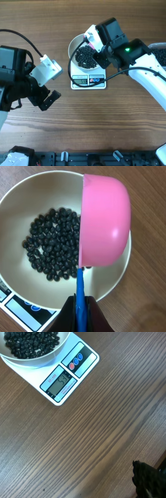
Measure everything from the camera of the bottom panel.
tool tip to the scale located at 66,378, distance please
1) 26.1 cm
2) 8.5 cm
3) 14.9 cm
1
